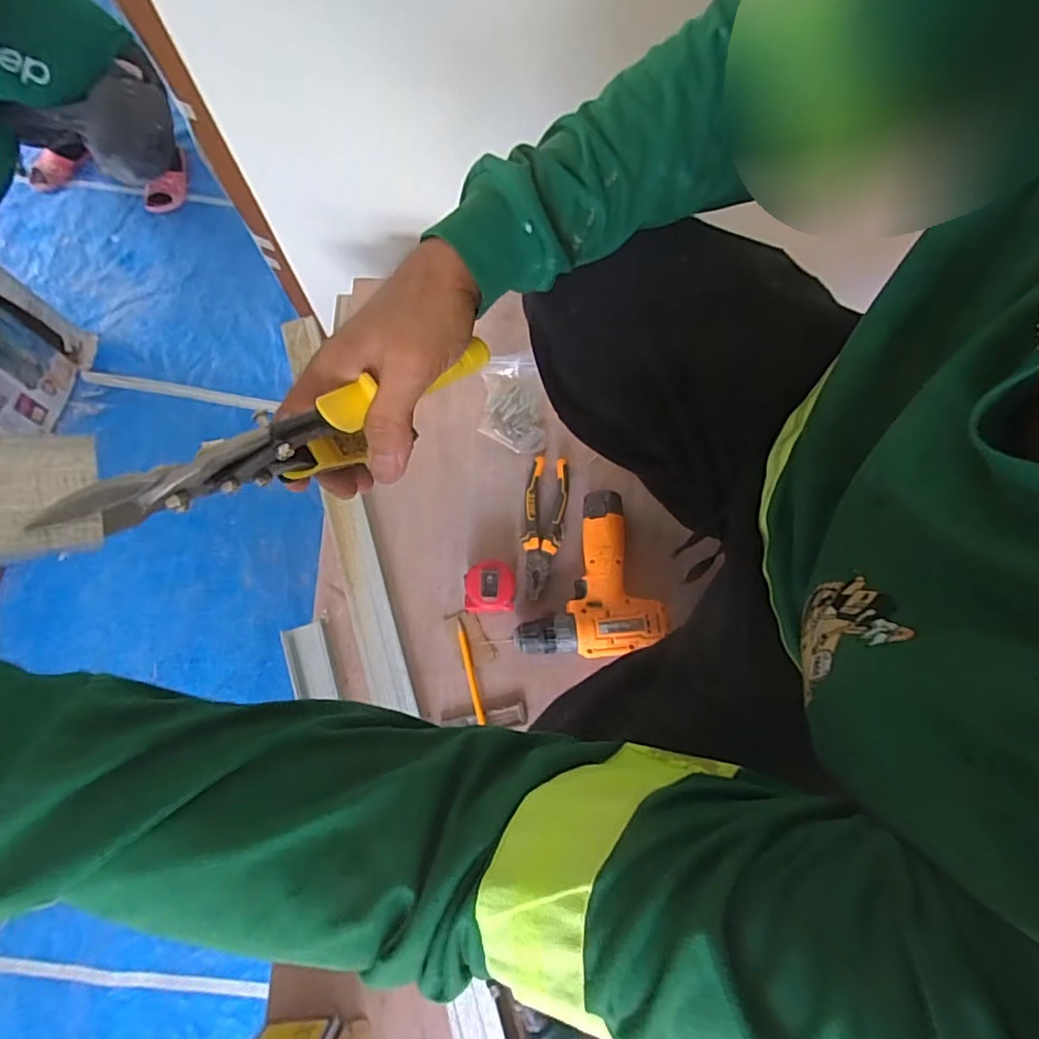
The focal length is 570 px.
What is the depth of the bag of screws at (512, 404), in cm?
80.0
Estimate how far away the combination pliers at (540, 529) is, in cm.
75.6
